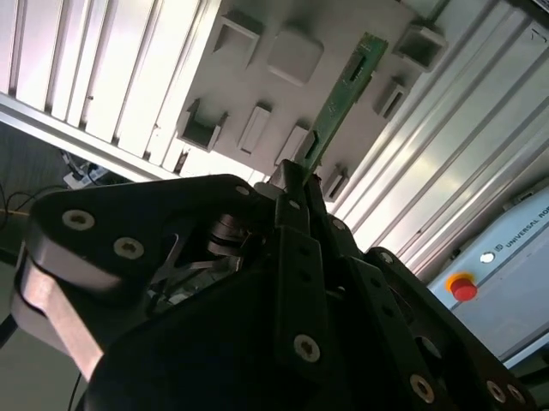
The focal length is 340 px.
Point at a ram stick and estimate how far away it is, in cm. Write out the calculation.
Pixel: (342, 95)
Opposite edges: (304, 169), (377, 37)
Size in the image = √((377 - 304)² + (169 - 37)²) = 151 px
Real size ≈ 6.3 cm
Depth = focal length × real size / size in the image = 340 × 6.3 / 151 = 14.2 cm
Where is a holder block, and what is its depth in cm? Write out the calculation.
Pixel: (283, 60)
Opposite edges: (274, 45), (316, 67)
Size in the image = √((316 - 274)² + (67 - 45)²) = 47 px
Real size ≈ 3.0 cm
Depth = focal length × real size / size in the image = 340 × 3.0 / 47 = 21.7 cm
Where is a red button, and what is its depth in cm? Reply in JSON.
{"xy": [463, 288], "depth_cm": 42.4}
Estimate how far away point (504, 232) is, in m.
0.401
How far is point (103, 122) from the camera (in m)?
0.392
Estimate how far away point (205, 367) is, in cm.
5.9
